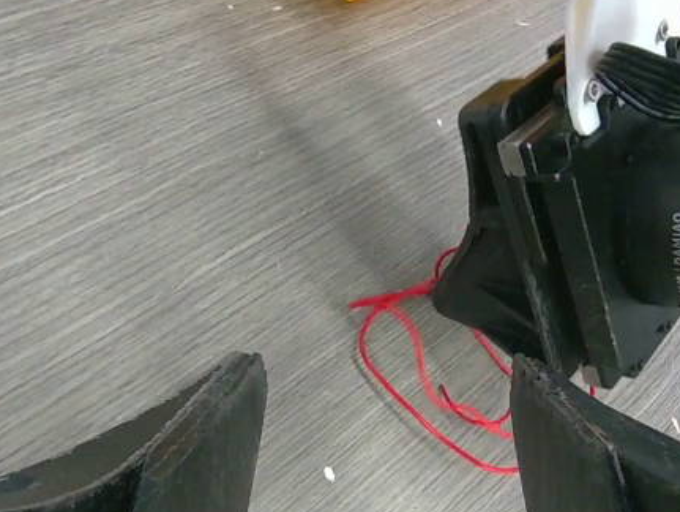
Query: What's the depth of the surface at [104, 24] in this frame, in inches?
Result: 10.2 inches from the camera.
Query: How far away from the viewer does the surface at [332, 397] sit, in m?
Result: About 0.239 metres.
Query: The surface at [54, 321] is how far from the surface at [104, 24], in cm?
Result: approx 12.1 centimetres
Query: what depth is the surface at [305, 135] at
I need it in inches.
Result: Roughly 10.8 inches from the viewpoint.
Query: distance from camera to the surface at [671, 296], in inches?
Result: 6.2 inches, roughly.
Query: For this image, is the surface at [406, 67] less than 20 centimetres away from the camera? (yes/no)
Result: no
